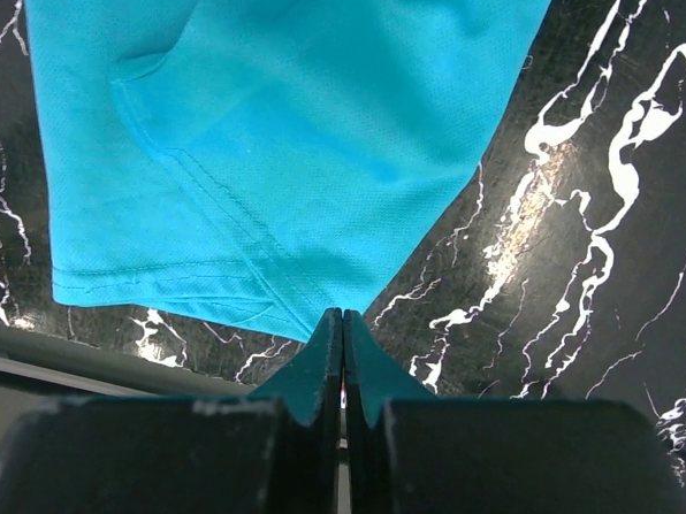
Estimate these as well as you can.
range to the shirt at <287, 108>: 189 mm
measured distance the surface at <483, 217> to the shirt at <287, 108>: 107 mm
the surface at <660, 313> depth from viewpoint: 242 mm
